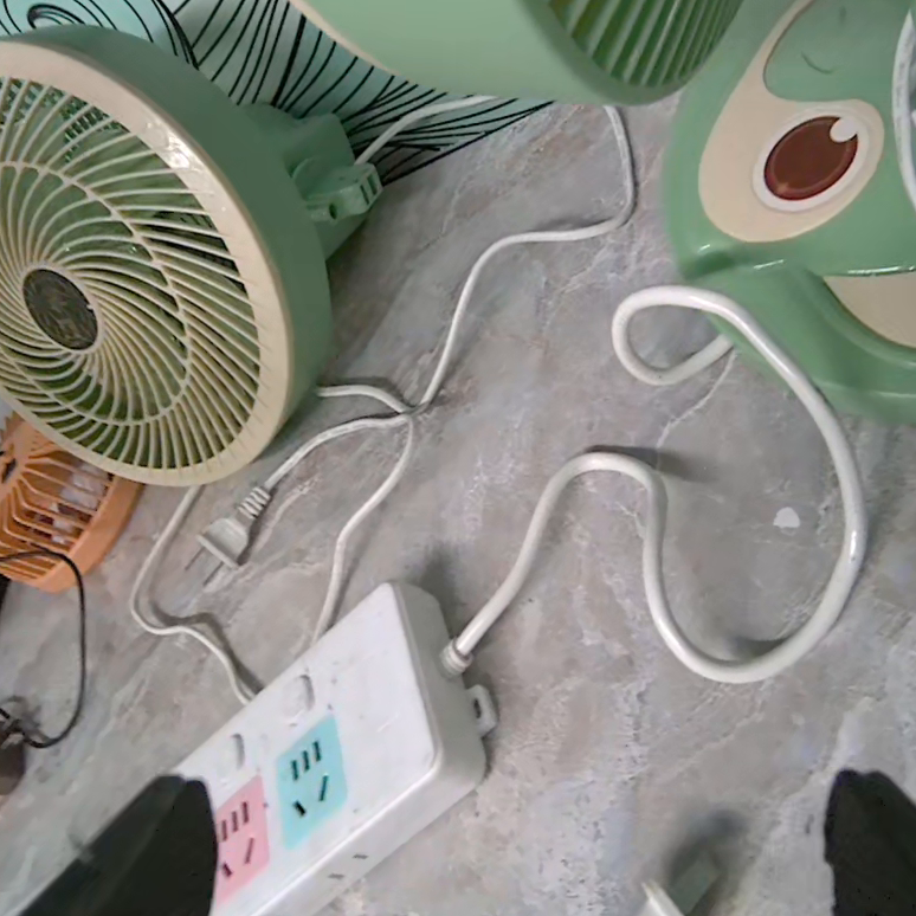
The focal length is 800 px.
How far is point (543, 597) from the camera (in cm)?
32.3
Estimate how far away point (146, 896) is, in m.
0.081
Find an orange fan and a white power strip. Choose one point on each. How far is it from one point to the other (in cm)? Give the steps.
Orange fan: at (44, 500), depth ~ 52.8 cm
White power strip: at (343, 761), depth ~ 30.4 cm
Difference across the image ~ 24.9 cm
Depth difference = 52.8 - 30.4 = 22.4 cm
Straight-line distance = sqrt(difference across the image**2 + depth difference**2) = sqrt(24.9**2 + 22.4**2) = 33.5 cm
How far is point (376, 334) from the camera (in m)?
0.472
